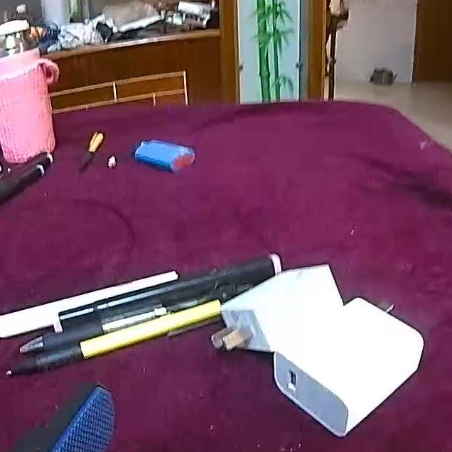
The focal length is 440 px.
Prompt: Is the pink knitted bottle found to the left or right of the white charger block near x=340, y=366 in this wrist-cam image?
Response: Left.

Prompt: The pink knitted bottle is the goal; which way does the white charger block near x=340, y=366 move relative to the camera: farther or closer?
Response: Farther.

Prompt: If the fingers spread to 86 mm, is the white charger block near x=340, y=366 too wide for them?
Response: Nope.

